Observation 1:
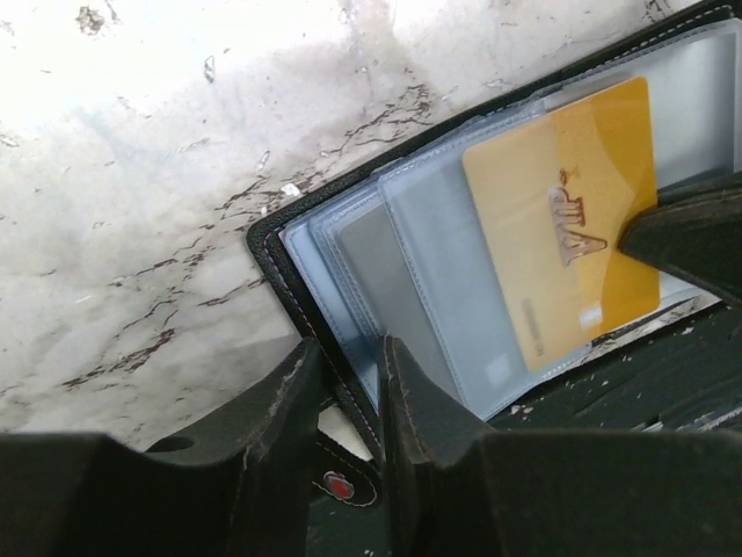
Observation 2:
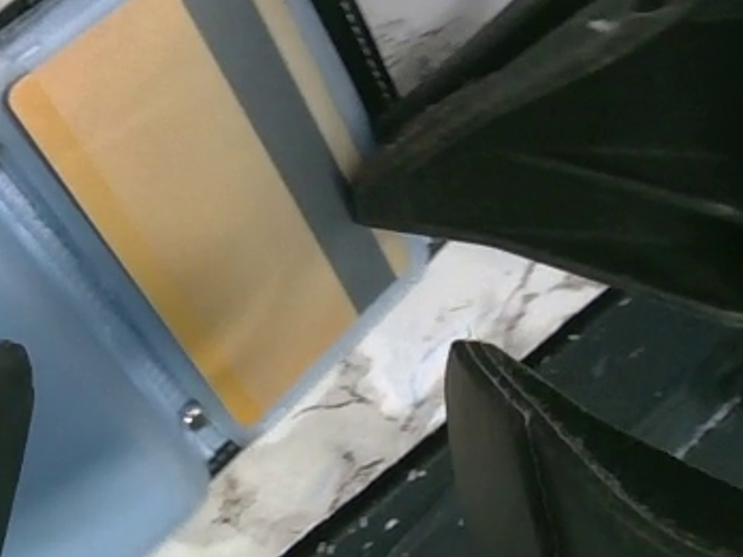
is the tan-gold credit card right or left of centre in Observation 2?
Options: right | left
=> left
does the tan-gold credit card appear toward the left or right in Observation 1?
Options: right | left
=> right
